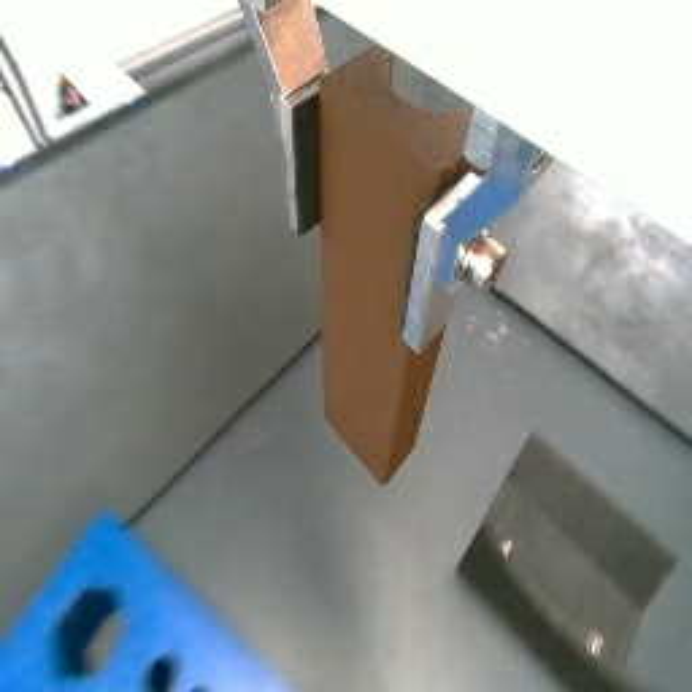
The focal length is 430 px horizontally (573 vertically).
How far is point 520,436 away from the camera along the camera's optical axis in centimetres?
39.8

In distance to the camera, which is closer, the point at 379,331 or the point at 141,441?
the point at 379,331

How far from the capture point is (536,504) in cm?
35.8

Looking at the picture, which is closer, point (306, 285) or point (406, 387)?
point (406, 387)

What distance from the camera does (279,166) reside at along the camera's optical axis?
41.1 cm

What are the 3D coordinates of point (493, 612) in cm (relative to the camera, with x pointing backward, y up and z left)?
(-32.6, -15.3, -12.0)

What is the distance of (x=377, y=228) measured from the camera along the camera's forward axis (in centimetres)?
14.2

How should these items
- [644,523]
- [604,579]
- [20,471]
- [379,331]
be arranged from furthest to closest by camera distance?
[644,523], [604,579], [20,471], [379,331]

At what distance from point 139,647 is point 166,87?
32.5cm

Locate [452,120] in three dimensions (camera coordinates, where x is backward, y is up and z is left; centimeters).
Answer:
(-12.3, 5.0, -3.3)

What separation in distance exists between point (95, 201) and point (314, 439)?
23.3cm

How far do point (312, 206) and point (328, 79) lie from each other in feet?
0.117

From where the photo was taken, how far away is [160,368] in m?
0.355

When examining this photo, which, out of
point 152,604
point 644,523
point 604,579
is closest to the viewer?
point 152,604

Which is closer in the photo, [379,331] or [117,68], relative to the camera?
[379,331]

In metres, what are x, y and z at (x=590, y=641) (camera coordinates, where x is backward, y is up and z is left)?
(-0.309, -0.163, -0.187)

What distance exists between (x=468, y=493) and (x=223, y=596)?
8.45 inches

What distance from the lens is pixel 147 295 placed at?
13.70 inches

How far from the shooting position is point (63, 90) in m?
0.432

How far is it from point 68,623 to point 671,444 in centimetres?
51.5

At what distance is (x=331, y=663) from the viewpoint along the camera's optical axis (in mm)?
307

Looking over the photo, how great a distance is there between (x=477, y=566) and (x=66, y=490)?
0.313 m

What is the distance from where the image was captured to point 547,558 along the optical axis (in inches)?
13.35
